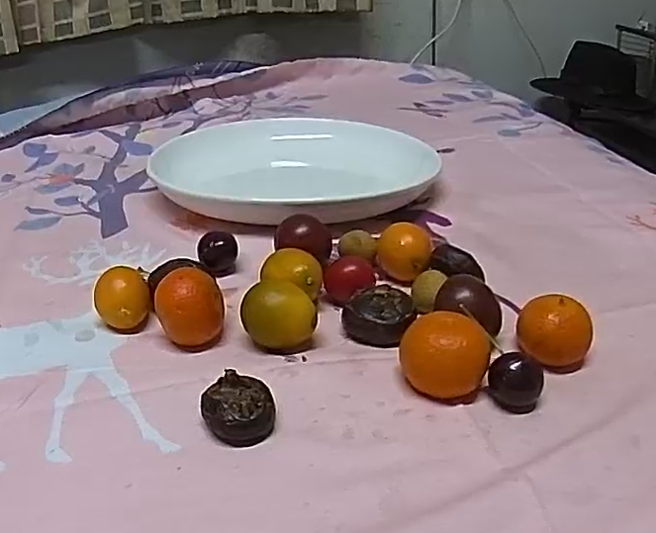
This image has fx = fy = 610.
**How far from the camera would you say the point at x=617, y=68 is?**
1338 millimetres

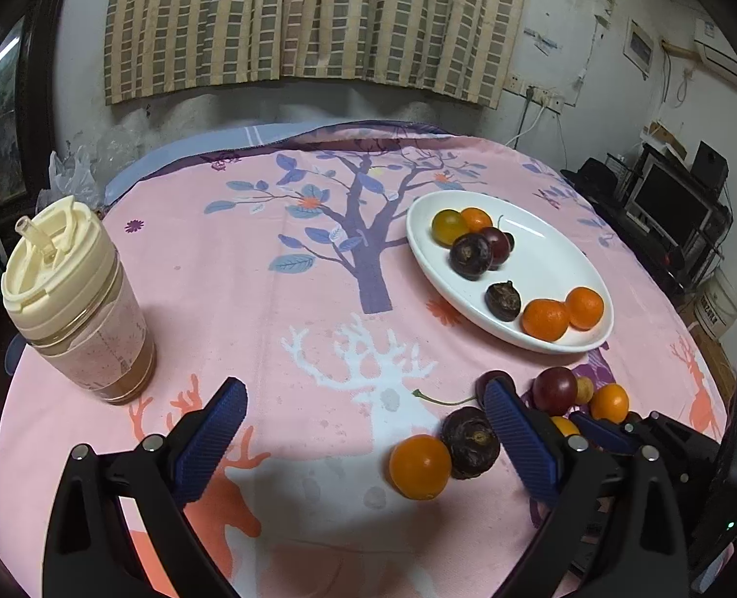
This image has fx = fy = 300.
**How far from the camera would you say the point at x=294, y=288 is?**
243 millimetres

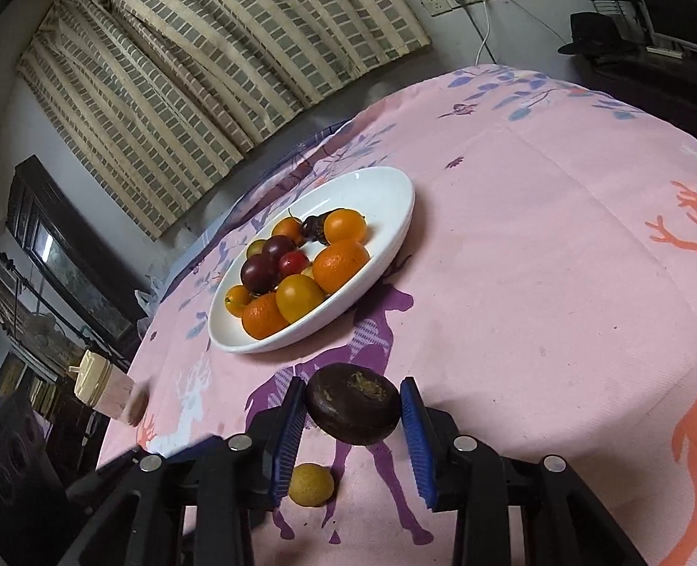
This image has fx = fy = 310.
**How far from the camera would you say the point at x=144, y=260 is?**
1433 millimetres

